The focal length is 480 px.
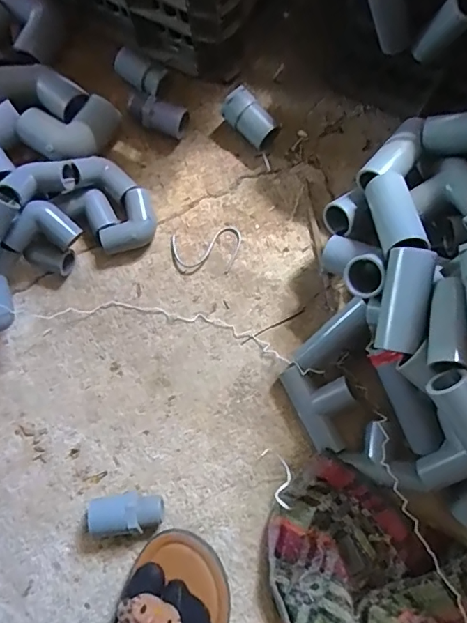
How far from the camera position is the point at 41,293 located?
496 millimetres

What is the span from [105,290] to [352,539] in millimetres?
336

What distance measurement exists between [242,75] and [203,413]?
0.374 metres

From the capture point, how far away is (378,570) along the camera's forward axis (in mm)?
431

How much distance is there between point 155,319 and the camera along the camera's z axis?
485 mm

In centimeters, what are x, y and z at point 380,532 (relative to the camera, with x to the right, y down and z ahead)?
(13.1, 19.8, 42.7)

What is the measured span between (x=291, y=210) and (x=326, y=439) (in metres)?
0.235

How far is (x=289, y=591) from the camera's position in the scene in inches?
16.69

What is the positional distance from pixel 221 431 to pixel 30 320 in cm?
22.5

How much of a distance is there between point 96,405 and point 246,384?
0.149 m

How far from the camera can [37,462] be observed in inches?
18.18

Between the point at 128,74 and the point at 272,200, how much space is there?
211 mm

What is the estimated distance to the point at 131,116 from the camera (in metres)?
0.511

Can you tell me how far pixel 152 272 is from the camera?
0.495 meters

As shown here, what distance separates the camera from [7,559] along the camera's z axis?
1.468 ft

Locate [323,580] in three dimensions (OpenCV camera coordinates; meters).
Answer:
(0.078, 0.234, 0.415)

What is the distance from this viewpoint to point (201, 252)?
497mm

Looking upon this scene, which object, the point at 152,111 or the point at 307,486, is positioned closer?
the point at 307,486

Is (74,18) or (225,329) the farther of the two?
(74,18)

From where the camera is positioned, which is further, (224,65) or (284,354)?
(224,65)

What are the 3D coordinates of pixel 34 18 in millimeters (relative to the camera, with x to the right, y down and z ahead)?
(-217, -320, 522)
